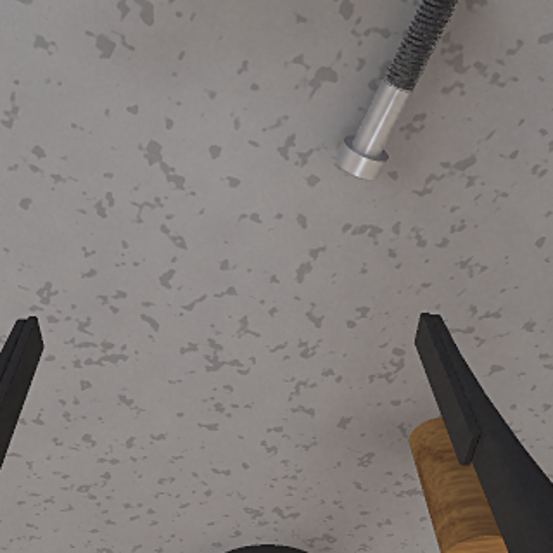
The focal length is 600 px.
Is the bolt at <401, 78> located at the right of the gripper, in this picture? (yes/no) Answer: yes
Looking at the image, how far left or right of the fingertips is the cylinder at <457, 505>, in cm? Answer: right 11.1 cm
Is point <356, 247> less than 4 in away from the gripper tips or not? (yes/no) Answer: no
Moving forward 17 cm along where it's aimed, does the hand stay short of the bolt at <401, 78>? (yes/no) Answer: no
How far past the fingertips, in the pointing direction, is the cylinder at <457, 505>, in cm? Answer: approximately 6.4 cm
